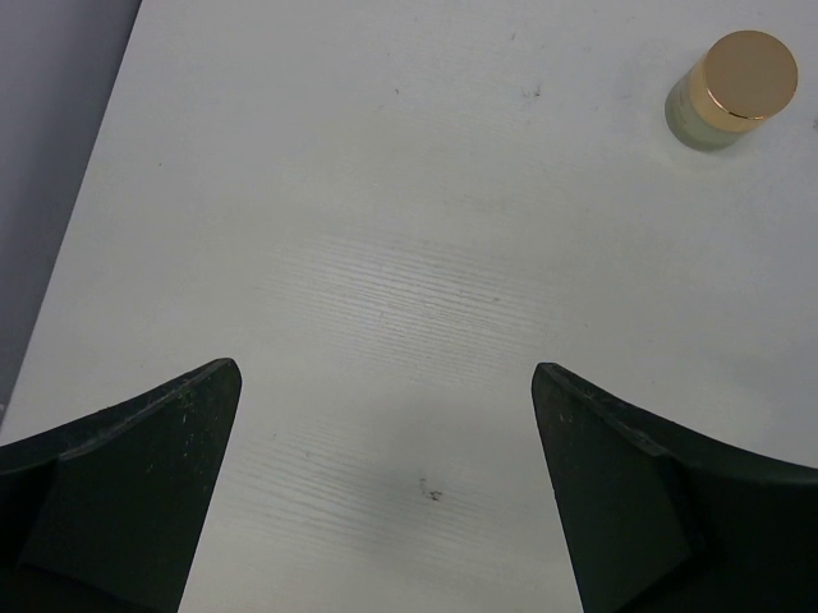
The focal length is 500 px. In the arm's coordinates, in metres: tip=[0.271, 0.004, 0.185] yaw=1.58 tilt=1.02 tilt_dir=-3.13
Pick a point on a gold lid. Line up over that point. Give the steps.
Gold lid: at (745, 79)
Where the gripper would land: (396, 377)
Error right in the image ≈ 0.203 m
Error up in the image ≈ 0.172 m
Image right, in the arm's axes = (cos(yaw), sin(yaw)) = (cos(1.58), sin(1.58)) = (-0.009, 1.000)
Image up, in the arm's axes = (-sin(yaw), cos(yaw)) = (-1.000, -0.009)
Move = error right × image right + error up × image up = 0.203 × (-0.009, 1.000) + 0.172 × (-1.000, -0.009) = (-0.174, 0.201) m
Target = tip + move = (0.271, 0.004) + (-0.174, 0.201) = (0.097, 0.205) m
Distance to move = √((-0.174)² + 0.201²) = 0.266 m
Lined up before moving (within 0.02 m)? 0.266 ≥ 0.02, so no
